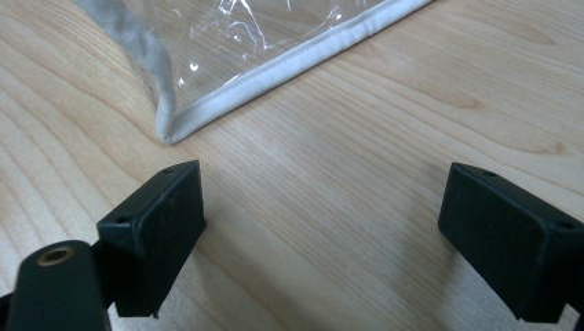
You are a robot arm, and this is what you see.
### Let me know the depth of the spot at pixel (x=230, y=87). Report lengths in millimeters.
Approximately 123 millimetres

### Let me know the depth of the spot at pixel (x=66, y=179). Report lengths in millimeters.
Approximately 109 millimetres

### Let me know the depth of the spot at pixel (x=343, y=33). Report lengths in millimeters.
Approximately 137 millimetres

